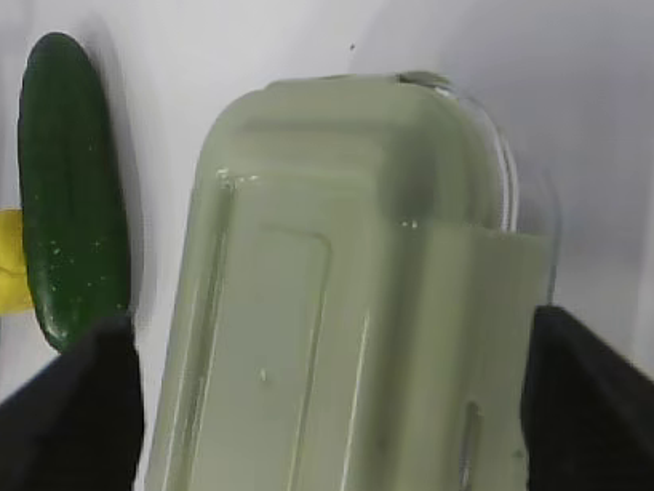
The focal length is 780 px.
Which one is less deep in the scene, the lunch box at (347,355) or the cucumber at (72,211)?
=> The nearer one is the lunch box.
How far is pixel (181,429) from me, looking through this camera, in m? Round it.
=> The camera is 0.21 meters from pixel (181,429).
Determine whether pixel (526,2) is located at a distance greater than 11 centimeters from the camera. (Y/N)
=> Y
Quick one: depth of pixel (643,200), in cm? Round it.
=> That's 18 centimeters.
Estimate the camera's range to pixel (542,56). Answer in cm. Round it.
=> Roughly 21 centimeters.
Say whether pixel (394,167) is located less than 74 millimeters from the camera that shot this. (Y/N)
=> N
